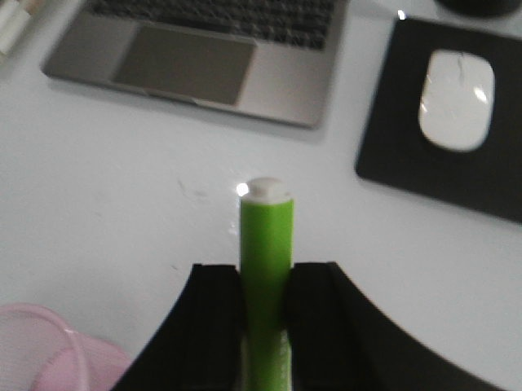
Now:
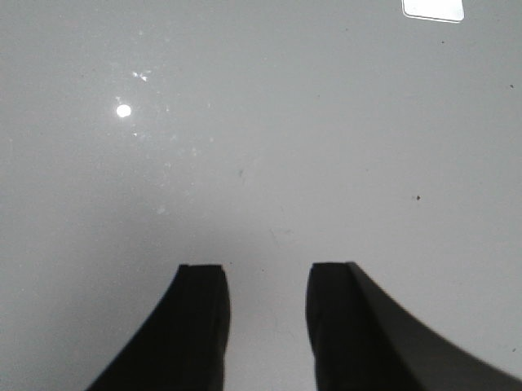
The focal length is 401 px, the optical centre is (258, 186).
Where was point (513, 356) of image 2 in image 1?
out of view
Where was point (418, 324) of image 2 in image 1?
on the gripper
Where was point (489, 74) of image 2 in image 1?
out of view
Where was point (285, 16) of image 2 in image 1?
out of view
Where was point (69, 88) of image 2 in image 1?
out of view
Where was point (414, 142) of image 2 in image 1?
out of view
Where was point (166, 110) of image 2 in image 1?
out of view
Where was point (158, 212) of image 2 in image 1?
out of view
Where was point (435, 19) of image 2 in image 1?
out of view
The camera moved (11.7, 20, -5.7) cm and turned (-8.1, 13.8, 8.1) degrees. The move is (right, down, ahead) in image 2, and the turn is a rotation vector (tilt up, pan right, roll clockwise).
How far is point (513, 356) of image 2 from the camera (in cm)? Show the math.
Same point in image 1: out of view, so can't triangulate
Estimated depth ≈ 30.0 cm
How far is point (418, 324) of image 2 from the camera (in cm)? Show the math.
Same point in image 1: it moves with the camera, so can't triangulate
Estimated depth ≈ 8.0 cm
